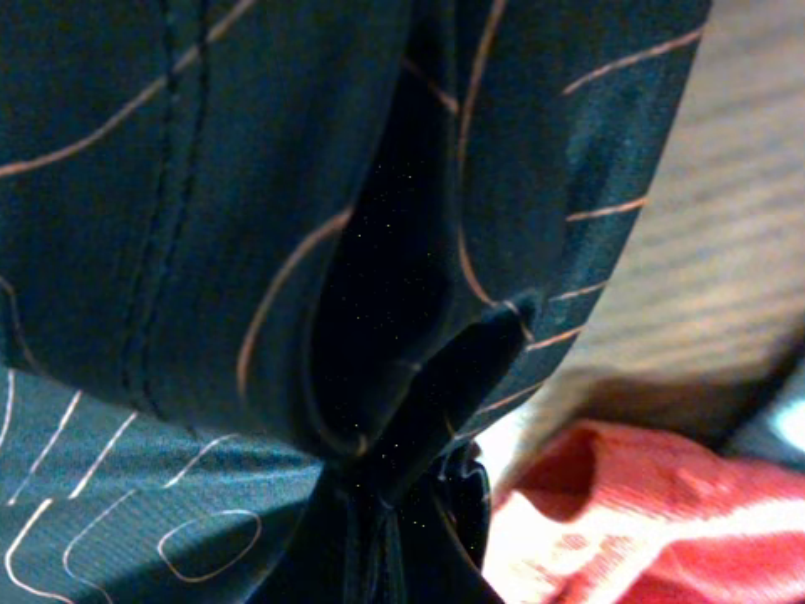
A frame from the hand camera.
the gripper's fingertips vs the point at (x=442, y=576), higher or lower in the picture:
higher
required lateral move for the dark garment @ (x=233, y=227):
left
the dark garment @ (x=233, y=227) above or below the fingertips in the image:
above
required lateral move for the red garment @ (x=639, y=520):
right
